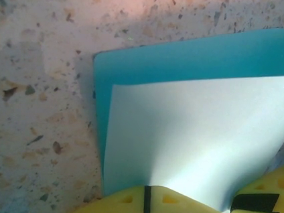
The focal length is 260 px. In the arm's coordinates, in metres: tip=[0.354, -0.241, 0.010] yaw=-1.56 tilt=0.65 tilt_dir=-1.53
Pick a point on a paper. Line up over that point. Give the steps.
Paper: at (211, 124)
Where the gripper would land: (144, 195)
Offset right in the image ≈ 0.024 m
Offset up in the image ≈ 0.024 m
Image right, in the arm's axes = (cos(yaw), sin(yaw)) = (cos(-1.56), sin(-1.56)) = (0.011, -1.000)
Image up, in the arm's axes = (-sin(yaw), cos(yaw)) = (1.000, 0.011)
Move = offset right × image right + offset up × image up = 0.024 × (0.011, -1.000) + 0.024 × (1.000, 0.011) = (0.024, -0.024) m
Goal = tip + move = (0.354, -0.241) + (0.024, -0.024) = (0.378, -0.265) m
Length of the move = √(0.024² + (-0.024)²) = 0.034 m
Already lined up (within 0.02 m)? 0.034 ≥ 0.02, so no
